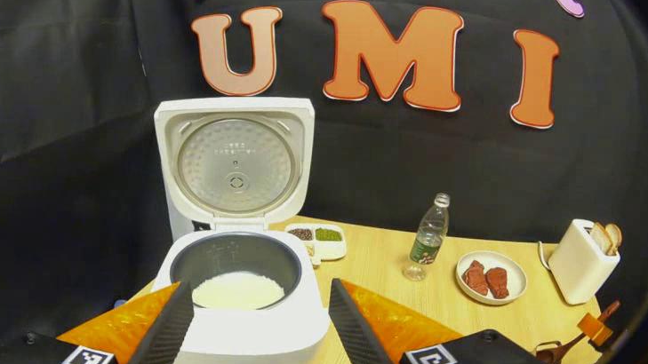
(1) what is distance of the rice cooker at (x=243, y=293) to the camera
Use centimeters.
Solution: 48.0
(2) Depth-wise, which is further back, the counter at (x=398, y=293) or the small divided dish at (x=316, y=237)?
Solution: small divided dish
(3) How much farther than the plastic bottle at (x=428, y=237) is point (x=154, y=146) from the camera? Use centimeters.
Solution: 38.7
(4) How far is point (x=250, y=105) from me, looking through this camera? Use centimeters.
Solution: 38.0
(5) In this picture, how far from the camera is point (x=422, y=169)? Use centimeters.
Solution: 74.4
